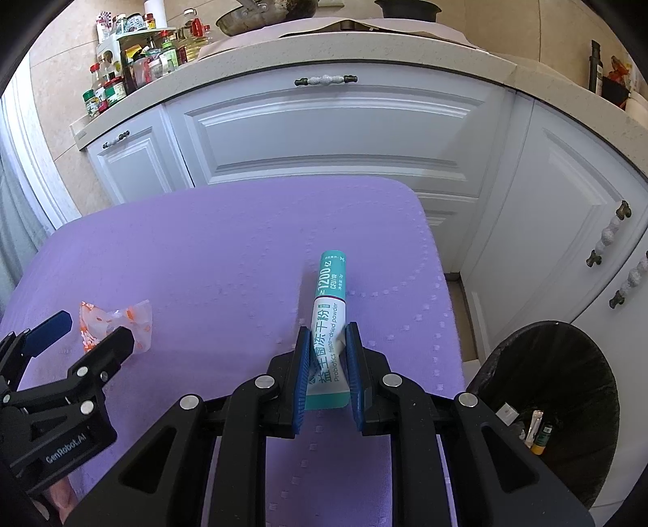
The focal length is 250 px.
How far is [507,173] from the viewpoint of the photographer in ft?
1.43

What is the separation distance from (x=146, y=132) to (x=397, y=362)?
2.351ft

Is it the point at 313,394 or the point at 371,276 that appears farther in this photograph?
the point at 371,276

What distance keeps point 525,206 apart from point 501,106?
0.742ft

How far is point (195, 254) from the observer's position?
7.25 inches

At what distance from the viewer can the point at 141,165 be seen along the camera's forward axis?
506 millimetres

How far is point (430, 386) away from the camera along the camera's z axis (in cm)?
10.9

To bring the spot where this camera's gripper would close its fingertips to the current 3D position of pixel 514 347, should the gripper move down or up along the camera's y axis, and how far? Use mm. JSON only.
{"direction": "down", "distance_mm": 36}

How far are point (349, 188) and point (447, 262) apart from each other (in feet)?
2.11

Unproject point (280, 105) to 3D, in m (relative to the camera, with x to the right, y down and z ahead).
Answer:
(-0.096, -0.344, 0.423)

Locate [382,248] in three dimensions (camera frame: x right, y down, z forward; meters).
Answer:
(0.039, -0.017, 0.172)

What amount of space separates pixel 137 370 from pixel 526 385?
0.41 metres

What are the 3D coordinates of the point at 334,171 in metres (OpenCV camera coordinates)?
(0.017, -0.234, 0.544)

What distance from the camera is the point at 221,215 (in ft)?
0.71

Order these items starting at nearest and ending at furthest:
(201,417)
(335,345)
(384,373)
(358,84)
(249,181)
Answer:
(201,417)
(384,373)
(335,345)
(249,181)
(358,84)

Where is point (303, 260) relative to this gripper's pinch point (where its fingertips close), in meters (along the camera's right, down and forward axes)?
(-0.017, -0.045, 0.041)

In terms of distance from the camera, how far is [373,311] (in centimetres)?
14.1

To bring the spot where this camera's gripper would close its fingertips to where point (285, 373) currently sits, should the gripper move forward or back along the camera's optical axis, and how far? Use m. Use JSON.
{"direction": "back", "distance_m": 0.045}

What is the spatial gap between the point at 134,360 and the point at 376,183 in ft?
0.84

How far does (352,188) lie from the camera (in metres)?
0.23

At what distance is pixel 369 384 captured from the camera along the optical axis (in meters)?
0.07

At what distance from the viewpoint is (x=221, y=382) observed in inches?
4.62

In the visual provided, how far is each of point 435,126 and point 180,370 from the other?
1.885 ft

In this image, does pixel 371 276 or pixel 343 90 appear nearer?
pixel 371 276

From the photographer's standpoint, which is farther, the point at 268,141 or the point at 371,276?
the point at 268,141

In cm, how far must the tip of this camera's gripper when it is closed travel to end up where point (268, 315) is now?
4.0

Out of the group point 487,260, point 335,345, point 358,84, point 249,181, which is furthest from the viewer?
point 487,260
